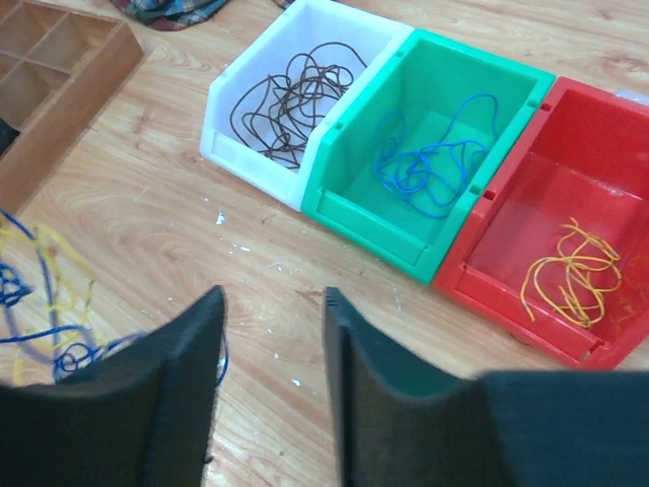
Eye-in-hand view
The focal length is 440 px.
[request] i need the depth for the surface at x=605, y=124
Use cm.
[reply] roughly 33.7 cm
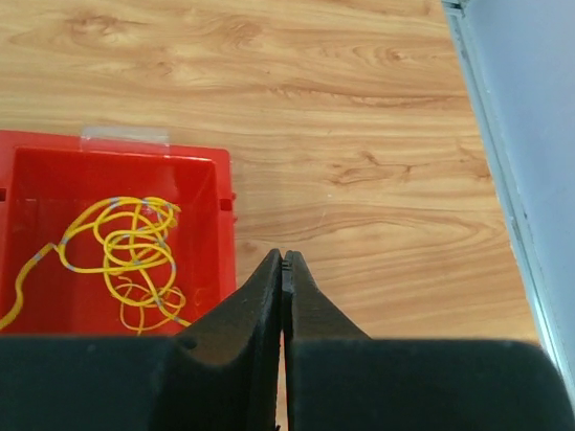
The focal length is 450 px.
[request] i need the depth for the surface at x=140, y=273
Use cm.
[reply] roughly 30.3 cm
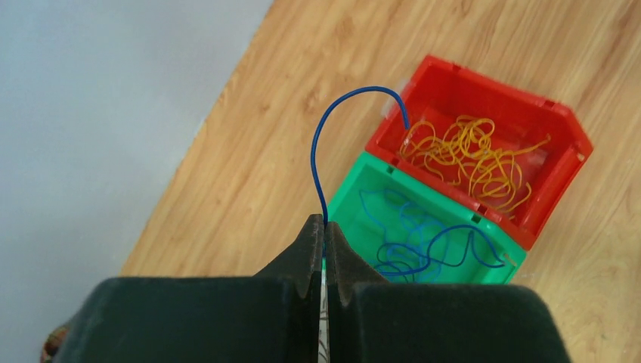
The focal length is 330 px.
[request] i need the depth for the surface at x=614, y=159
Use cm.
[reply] roughly 32.9 cm
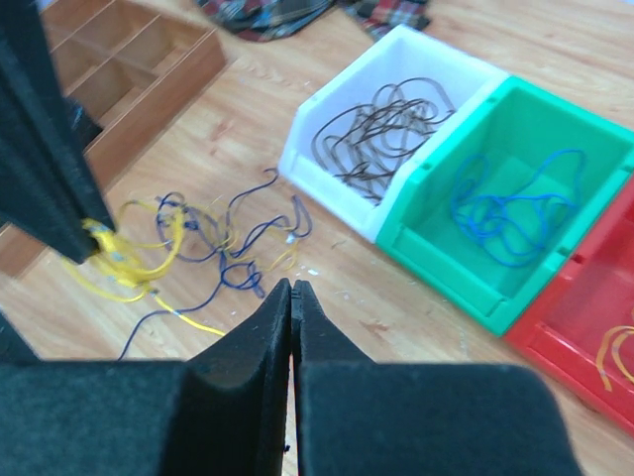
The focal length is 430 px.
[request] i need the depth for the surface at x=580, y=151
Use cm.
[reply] roughly 35.1 cm
